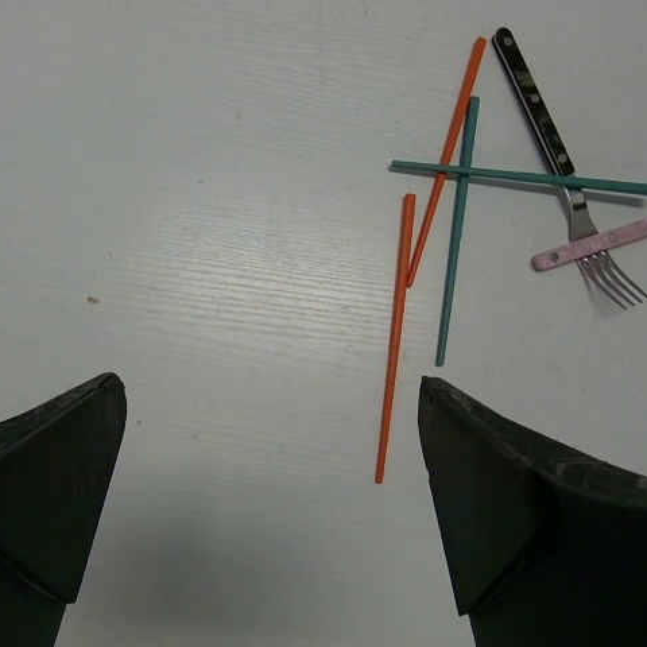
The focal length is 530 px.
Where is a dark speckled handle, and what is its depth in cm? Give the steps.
Position in the image: (515, 66)
Opposite edges: (498, 29), (565, 174)
Apparent span = sqrt((565 - 498)^2 + (174 - 29)^2) = 160 px
Physical span ≈ 11.3 cm
Distance = focal length * physical span / apparent span = 530 * 11.3 / 160 = 37.4 cm
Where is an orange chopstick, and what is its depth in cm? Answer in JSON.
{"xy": [467, 88], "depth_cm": 36.4}
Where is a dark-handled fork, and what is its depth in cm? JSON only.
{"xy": [599, 266], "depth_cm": 36.1}
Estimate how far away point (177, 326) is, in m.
0.327
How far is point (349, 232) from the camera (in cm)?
34.6
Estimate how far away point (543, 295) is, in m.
0.356
